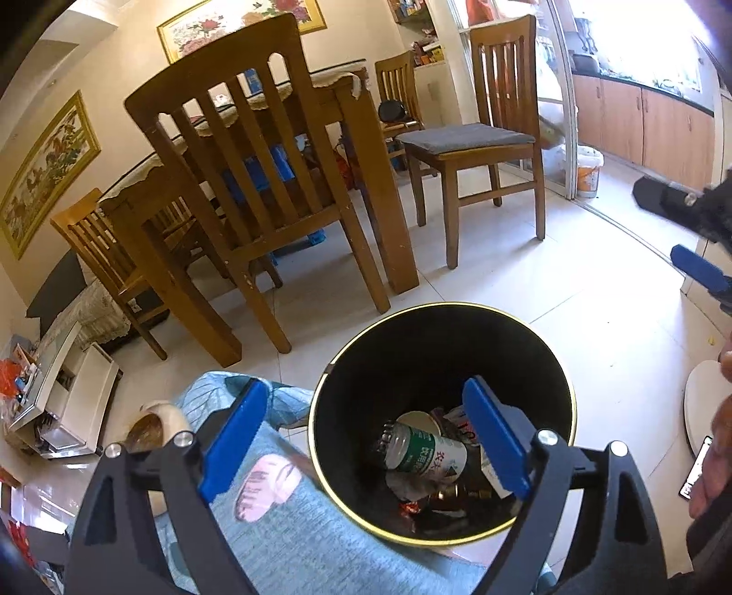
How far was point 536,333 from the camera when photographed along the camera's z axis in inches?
9.36

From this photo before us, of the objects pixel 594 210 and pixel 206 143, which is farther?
pixel 594 210

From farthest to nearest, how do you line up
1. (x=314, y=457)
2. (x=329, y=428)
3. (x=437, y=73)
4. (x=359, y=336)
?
(x=437, y=73)
(x=359, y=336)
(x=329, y=428)
(x=314, y=457)

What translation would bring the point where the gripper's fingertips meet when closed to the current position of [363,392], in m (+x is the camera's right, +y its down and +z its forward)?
(-0.003, 0.069, 0.188)

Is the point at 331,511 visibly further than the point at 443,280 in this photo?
No

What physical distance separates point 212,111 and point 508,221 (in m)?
1.217

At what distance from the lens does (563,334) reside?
0.679 metres

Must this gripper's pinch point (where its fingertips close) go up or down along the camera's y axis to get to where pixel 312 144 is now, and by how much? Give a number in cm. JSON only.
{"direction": "up", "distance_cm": 41.7}

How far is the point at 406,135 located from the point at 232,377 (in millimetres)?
1044

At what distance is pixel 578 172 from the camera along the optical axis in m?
1.060

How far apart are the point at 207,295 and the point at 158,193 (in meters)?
0.978

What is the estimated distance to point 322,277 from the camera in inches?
47.77

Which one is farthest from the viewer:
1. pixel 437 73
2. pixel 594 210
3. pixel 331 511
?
pixel 437 73

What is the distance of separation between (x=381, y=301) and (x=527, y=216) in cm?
85.7

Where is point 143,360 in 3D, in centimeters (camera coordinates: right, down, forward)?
(-123.2, 31.5, 116.9)

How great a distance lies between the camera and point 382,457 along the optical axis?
11.96 inches

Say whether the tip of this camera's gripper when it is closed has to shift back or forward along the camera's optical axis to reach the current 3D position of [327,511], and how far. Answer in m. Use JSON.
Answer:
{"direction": "forward", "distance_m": 0.029}

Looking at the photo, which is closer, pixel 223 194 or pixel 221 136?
pixel 221 136

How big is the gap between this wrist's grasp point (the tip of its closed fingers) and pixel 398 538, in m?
0.133

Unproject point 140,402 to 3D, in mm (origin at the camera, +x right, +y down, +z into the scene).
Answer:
(-1073, 464, 947)

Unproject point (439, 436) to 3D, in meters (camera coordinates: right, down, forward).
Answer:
(0.096, 0.175, 0.335)

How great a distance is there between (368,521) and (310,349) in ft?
2.570

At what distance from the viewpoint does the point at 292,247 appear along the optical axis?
4.907 ft

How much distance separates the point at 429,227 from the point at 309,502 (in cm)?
126.3

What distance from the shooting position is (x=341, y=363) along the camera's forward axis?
290 millimetres

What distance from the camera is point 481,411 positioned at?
0.301ft

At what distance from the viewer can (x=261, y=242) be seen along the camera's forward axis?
688 mm
